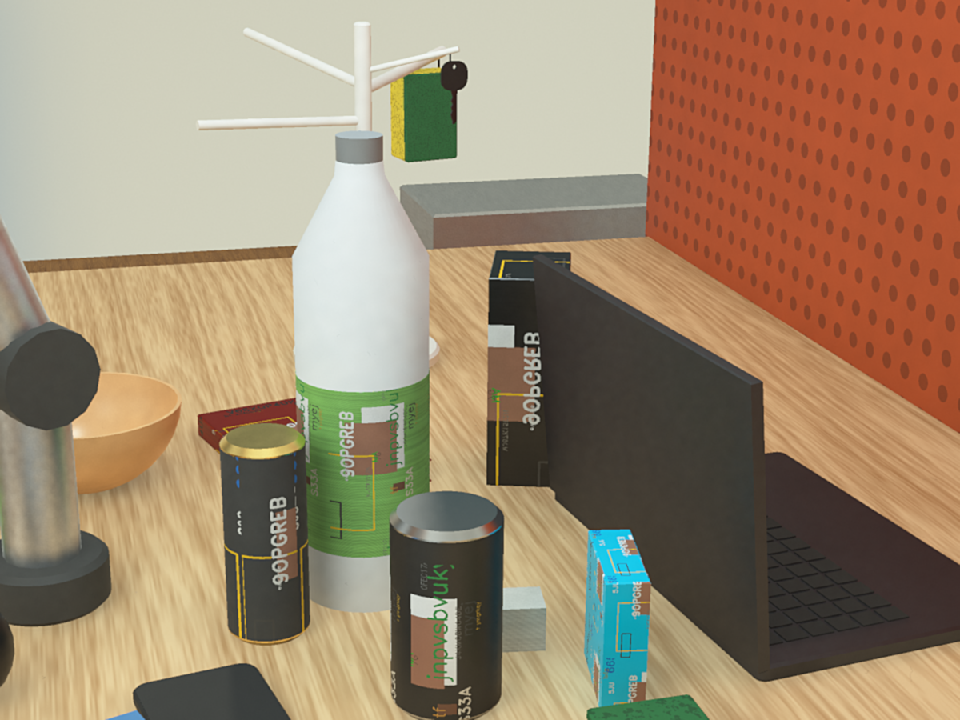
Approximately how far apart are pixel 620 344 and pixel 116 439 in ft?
1.300

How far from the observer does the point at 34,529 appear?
1011 mm

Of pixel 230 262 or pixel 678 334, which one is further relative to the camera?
pixel 230 262

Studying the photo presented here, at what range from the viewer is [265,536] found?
0.969 meters

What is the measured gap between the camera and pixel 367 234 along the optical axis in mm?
973

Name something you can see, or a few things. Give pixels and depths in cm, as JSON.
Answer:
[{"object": "can", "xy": [446, 605], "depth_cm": 88.1}, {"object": "sponge", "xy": [422, 118], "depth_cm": 156.3}]

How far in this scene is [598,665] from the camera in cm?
92.6

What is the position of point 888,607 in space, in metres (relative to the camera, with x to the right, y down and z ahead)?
(0.267, 0.162, 1.026)

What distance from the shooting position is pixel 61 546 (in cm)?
102.3

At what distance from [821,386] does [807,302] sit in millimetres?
168

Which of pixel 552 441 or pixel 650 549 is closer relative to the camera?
pixel 650 549

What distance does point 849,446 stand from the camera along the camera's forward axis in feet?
4.387

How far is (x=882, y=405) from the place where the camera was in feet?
4.718

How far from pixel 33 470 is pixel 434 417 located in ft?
1.532

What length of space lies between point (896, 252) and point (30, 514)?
82.9cm

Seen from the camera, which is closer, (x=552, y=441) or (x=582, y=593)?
(x=582, y=593)

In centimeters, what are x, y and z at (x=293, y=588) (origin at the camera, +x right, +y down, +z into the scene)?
(-11.8, 14.4, 98.8)

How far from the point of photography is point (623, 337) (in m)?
1.035
